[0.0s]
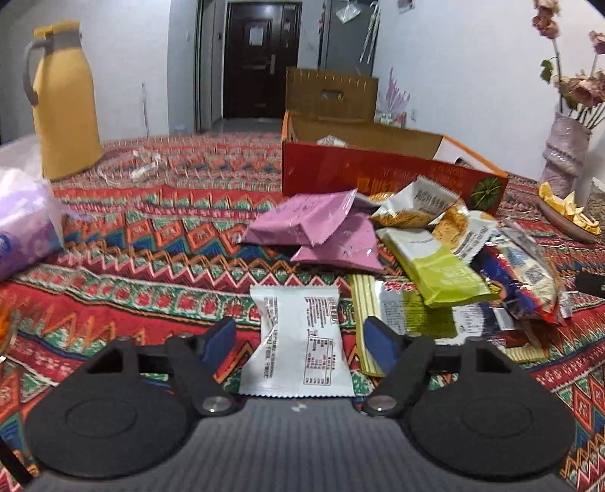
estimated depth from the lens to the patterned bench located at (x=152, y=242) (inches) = 9.6
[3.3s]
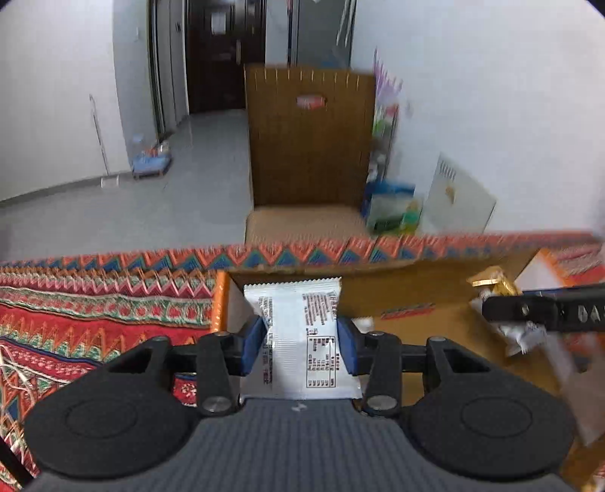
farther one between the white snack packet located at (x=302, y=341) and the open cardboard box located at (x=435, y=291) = open cardboard box
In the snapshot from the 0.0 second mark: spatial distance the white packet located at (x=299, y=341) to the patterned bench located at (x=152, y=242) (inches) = 6.9
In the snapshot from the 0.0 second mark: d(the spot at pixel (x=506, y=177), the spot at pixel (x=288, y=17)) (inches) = 185.4
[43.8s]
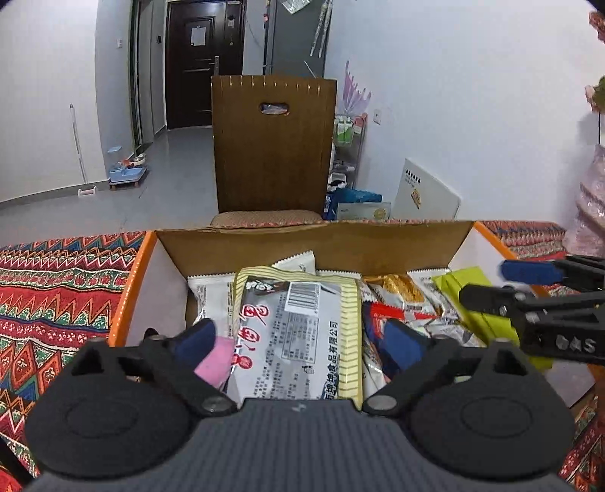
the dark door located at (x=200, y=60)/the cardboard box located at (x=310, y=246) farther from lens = dark door
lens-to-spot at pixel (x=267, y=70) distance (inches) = 88.1
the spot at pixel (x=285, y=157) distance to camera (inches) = 34.2
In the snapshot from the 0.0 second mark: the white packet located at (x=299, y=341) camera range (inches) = 6.4
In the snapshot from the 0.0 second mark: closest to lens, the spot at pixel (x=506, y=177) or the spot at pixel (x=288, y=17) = spot at pixel (x=506, y=177)
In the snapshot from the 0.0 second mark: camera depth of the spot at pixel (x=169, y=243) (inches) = 9.7
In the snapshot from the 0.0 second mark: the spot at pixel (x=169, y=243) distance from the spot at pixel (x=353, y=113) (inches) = 42.7
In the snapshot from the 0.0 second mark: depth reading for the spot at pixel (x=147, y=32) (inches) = 67.1
